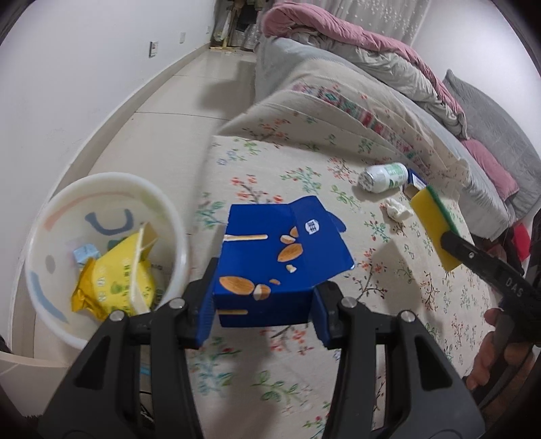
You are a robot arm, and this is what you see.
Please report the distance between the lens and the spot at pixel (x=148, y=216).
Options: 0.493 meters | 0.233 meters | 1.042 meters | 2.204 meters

0.233 meters

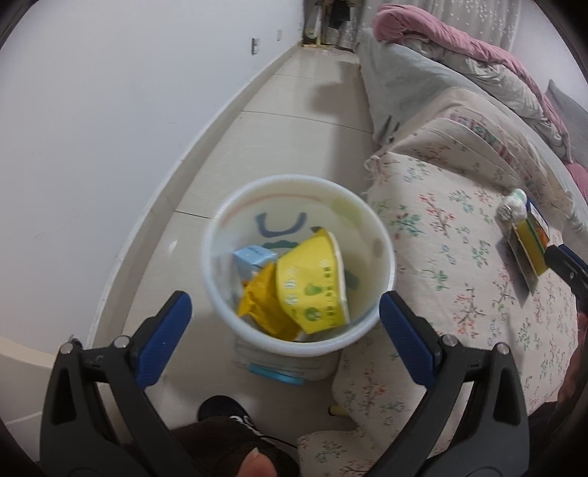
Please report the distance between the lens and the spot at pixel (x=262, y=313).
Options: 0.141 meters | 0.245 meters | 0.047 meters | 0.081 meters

0.245 meters

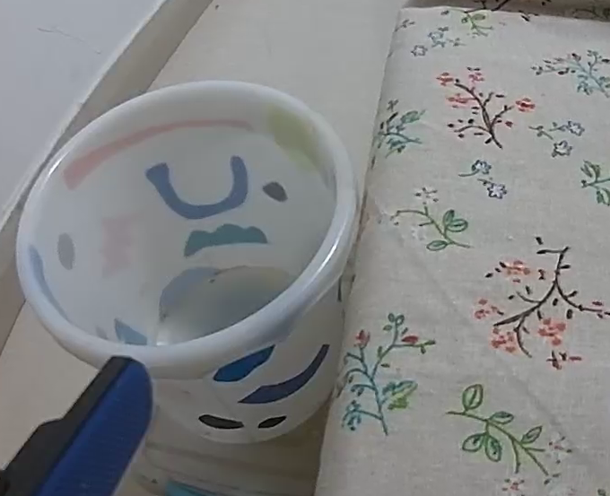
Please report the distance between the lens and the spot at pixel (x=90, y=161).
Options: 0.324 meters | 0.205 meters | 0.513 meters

0.324 meters

